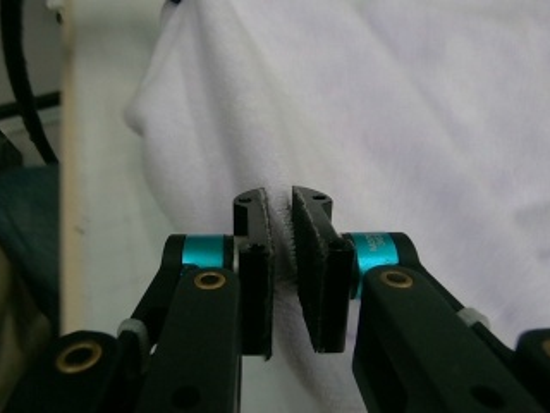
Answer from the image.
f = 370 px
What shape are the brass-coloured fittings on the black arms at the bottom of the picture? They are round rings with a dark hole in the middle.
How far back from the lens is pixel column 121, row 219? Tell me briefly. Looks like 19.6 cm.
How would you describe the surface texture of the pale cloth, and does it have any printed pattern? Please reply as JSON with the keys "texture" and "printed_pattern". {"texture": "soft and fuzzy", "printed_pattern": false}
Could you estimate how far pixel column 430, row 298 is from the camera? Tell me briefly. Roughly 6.9 cm.
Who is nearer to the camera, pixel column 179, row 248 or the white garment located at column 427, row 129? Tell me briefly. It looks like pixel column 179, row 248 is nearer.
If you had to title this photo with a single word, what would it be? Gripper
